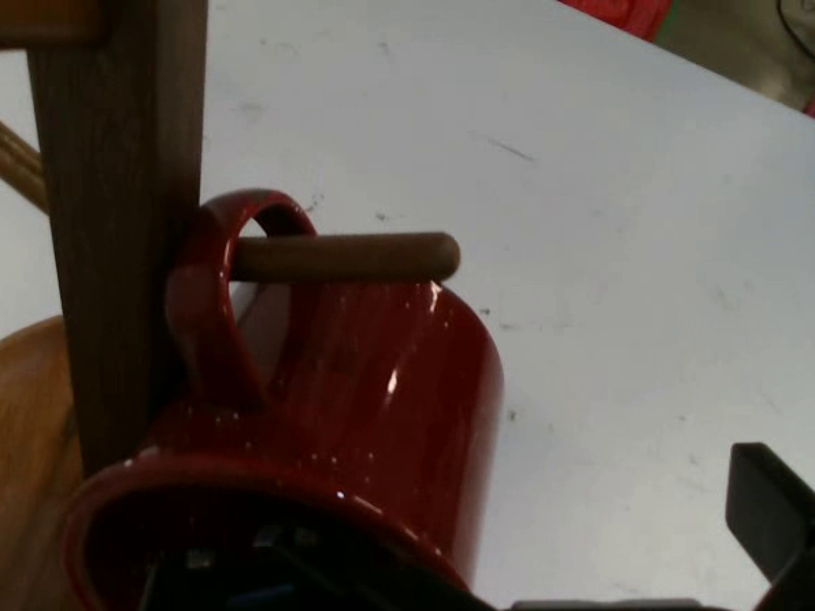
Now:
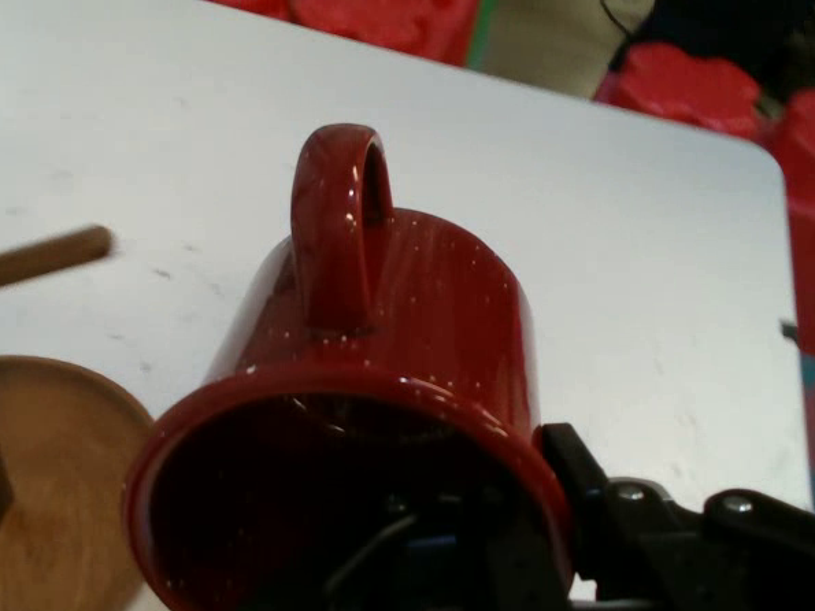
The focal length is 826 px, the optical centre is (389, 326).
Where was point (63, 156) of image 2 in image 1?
[259, 86]
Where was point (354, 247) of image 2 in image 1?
moved
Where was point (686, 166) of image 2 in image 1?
out of view
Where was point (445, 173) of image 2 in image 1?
[666, 179]
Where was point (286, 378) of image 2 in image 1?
moved
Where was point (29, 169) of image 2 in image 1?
[222, 93]
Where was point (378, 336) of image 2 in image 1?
moved
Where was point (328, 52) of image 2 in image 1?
[546, 19]
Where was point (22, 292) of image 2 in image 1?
hidden
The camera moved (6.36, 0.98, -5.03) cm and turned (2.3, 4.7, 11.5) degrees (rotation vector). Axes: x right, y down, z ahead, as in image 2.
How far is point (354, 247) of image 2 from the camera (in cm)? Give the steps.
Same point in image 1: it moved, so can't triangulate
Estimated depth ~ 13.6 cm
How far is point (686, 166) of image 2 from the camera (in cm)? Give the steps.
Same point in image 1: out of view, so can't triangulate
Estimated depth ~ 58.3 cm
